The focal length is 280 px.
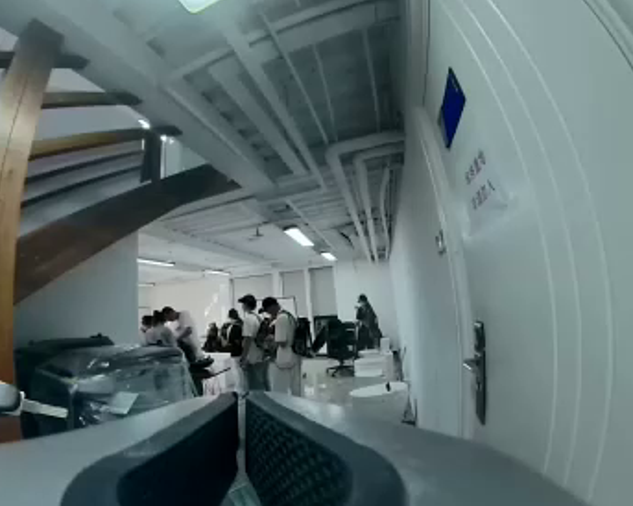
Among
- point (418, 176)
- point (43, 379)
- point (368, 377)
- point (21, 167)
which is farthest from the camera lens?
point (368, 377)

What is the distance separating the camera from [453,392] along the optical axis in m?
1.273

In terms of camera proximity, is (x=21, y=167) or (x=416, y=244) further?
(x=416, y=244)

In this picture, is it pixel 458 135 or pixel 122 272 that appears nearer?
pixel 458 135

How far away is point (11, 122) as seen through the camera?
478 millimetres

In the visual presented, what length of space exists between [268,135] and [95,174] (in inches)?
75.79

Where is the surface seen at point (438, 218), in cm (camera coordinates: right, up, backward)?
(57.9, 15.8, -132.9)

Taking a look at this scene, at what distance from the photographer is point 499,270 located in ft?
2.347

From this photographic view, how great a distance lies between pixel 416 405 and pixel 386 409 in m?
0.435

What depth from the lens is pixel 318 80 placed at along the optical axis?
1615 millimetres

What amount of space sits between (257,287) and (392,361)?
2.668 meters

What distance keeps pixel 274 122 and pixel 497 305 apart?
4.804 ft

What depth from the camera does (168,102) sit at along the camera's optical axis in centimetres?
122.2

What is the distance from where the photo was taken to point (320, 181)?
2.366 metres

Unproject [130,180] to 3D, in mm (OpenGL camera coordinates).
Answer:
(-2057, 850, -2608)

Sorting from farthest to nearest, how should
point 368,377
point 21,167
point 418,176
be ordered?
point 368,377 → point 418,176 → point 21,167

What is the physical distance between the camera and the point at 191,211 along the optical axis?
2.761 metres

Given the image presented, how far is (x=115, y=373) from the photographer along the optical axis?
905 mm

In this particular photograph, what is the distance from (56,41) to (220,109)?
1149 mm

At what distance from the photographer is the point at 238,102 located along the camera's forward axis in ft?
4.389

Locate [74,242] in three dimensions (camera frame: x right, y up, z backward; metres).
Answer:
(-0.901, 0.041, -0.795)

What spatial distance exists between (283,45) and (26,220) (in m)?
2.248

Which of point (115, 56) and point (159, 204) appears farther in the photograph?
point (159, 204)
